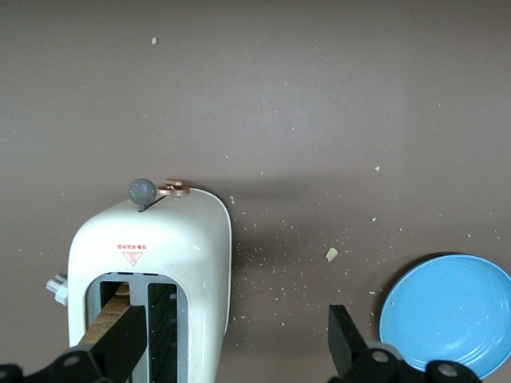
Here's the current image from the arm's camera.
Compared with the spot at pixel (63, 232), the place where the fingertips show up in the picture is lower.
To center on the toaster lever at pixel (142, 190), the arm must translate left.
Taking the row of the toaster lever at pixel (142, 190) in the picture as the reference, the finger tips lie below it.
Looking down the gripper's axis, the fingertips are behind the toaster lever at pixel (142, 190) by 10.8 cm.
